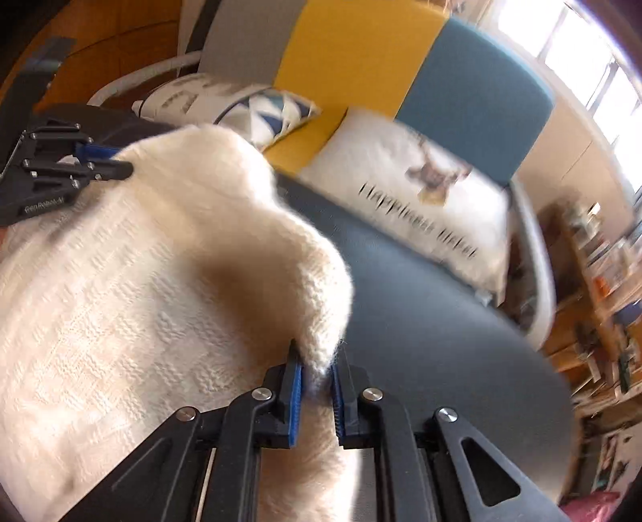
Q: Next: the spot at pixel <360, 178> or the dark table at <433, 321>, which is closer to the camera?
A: the dark table at <433, 321>
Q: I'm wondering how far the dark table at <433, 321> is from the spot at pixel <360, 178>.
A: about 0.380 m
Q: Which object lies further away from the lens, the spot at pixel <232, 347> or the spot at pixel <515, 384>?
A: the spot at pixel <515, 384>
